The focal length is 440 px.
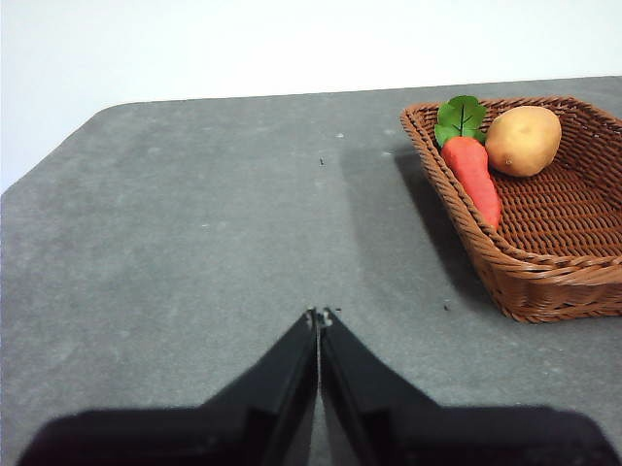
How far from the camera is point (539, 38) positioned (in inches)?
27.97

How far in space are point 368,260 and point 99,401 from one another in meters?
0.203

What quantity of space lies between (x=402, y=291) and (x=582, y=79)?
2.123 ft

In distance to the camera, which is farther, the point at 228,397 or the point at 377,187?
the point at 377,187

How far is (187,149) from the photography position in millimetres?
547

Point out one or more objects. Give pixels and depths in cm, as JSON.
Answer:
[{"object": "wicker basket", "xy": [544, 282], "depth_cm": 23.0}]

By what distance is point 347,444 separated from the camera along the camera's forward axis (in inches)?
3.36

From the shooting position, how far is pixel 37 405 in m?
0.248

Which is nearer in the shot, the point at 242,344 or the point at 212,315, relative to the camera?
the point at 242,344

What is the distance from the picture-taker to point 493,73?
73.6cm

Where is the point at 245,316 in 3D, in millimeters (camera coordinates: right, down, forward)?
(-50, 56, 301)

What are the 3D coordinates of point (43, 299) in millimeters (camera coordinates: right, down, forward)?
(-199, 48, 321)

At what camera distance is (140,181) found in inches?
18.77

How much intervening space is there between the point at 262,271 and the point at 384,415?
0.936 ft

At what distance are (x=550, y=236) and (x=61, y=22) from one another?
27.71 inches

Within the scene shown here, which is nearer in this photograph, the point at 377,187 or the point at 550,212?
the point at 550,212

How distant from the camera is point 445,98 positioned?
0.678 meters

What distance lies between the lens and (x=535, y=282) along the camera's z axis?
0.759ft
